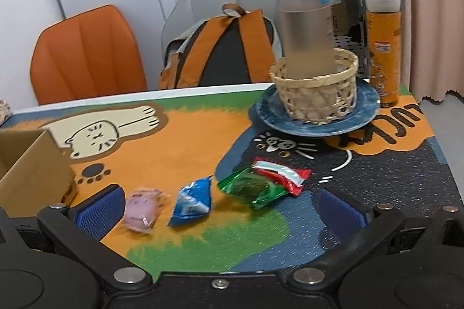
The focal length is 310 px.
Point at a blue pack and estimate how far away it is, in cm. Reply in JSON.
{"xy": [192, 202], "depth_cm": 28.3}
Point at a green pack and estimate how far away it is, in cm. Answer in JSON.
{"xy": [253, 189], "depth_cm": 28.2}
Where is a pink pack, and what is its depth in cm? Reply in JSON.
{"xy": [143, 208], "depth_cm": 29.7}
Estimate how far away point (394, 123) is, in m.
0.356
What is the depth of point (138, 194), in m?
0.318
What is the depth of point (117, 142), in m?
0.472
